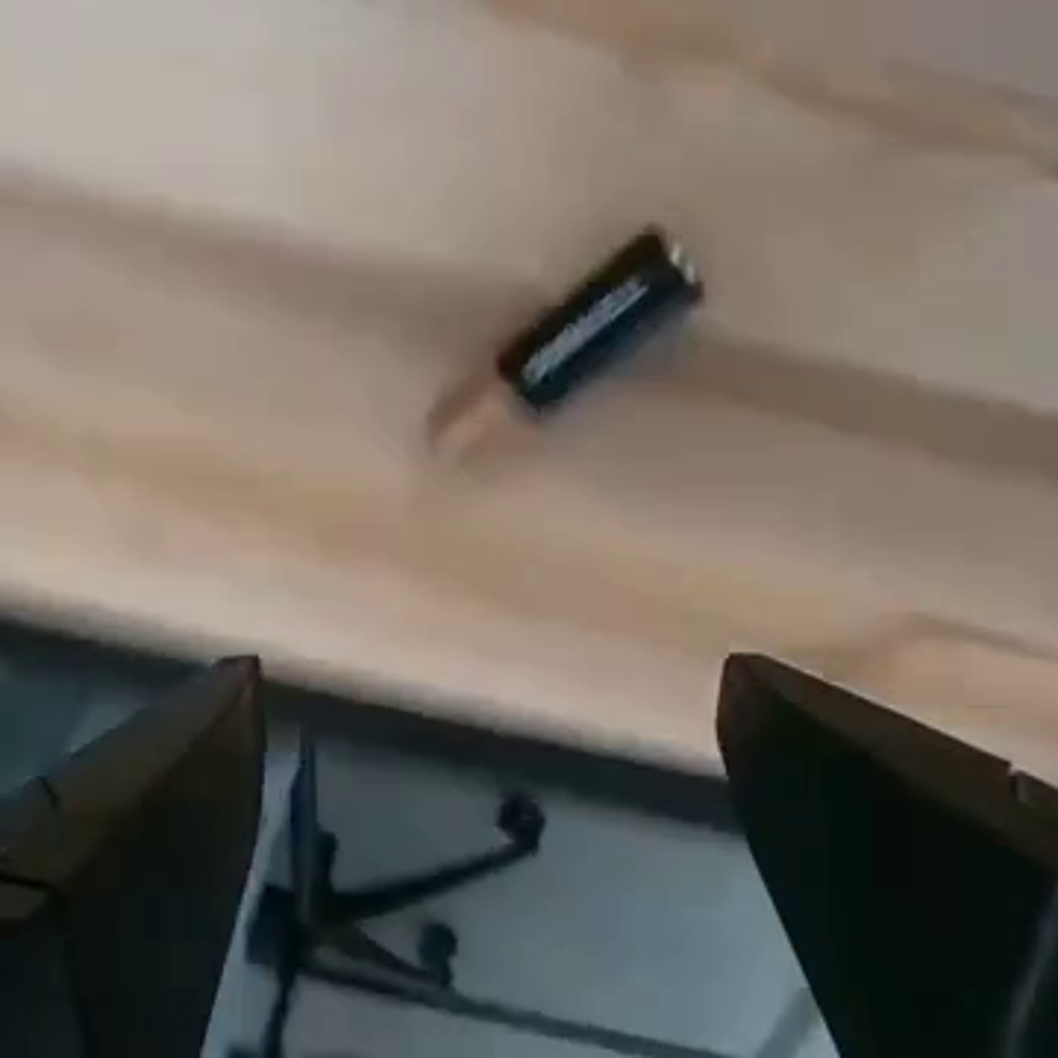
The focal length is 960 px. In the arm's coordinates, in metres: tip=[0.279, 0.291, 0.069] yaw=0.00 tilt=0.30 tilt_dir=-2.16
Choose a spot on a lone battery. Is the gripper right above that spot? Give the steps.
Lone battery: at (601, 324)
Spot straight below the gripper: (556, 414)
Gap right in the picture ≈ 0.006 m
Gap up in the picture ≈ 0.018 m
Picture right, in the arm's axes = (cos(yaw), sin(yaw)) = (cos(0.00), sin(0.00)) = (1.000, 0.000)
Picture up, in the arm's axes = (-sin(yaw), cos(yaw)) = (0.000, 1.000)
Move = gap right × picture right + gap up × picture up = 0.006 × (1.000, 0.000) + 0.018 × (0.000, 1.000) = (0.006, 0.018) m
New position = tip + move = (0.279, 0.291) + (0.006, 0.018) = (0.285, 0.309) m
Length of the move = √(0.006² + 0.018²) = 0.019 m
Lined up (within 0.02 m)? 0.019 < 0.02, so yes
